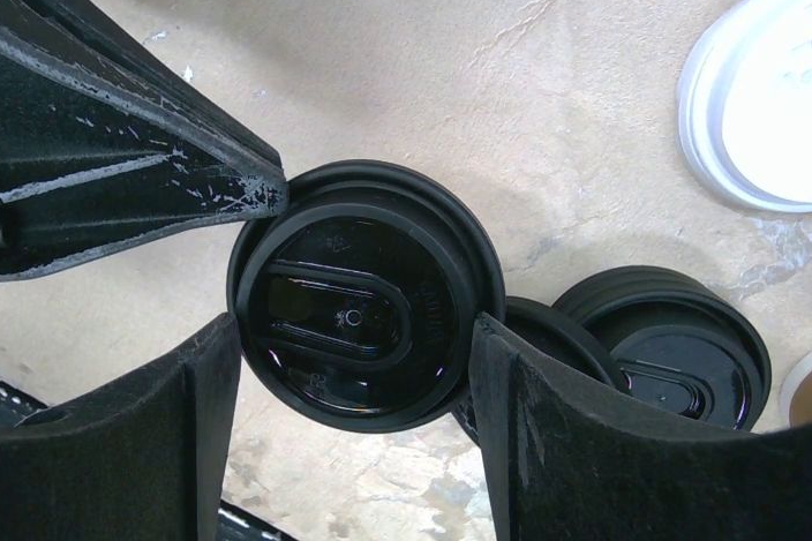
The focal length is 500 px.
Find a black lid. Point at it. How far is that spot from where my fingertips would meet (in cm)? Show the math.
Where the fingertips would meet: at (355, 323), depth ≈ 15.0 cm
Black lid: at (360, 295), depth ≈ 14.3 cm
Ahead = object depth - fingertip depth = 14.3 - 15.0 = -0.7 cm
Right of the fingertips ≈ 0.1 cm
Down from the fingertips ≈ -0.9 cm
Straight-line distance = √(ahead² + right² + down²) = √((-0.7)² + 0.1² + (-0.9)²) = 1.1 cm
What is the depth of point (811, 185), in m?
0.19
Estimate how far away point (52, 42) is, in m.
0.10
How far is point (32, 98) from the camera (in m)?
0.10
